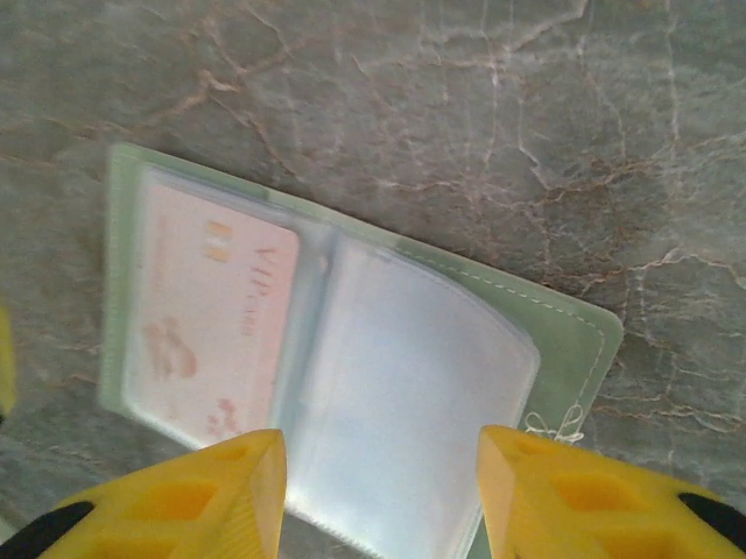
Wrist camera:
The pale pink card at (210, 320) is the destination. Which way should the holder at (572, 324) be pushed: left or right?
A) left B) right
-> A) left
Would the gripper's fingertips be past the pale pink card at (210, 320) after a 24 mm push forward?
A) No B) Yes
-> A) No
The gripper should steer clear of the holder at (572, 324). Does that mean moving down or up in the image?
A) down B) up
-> A) down
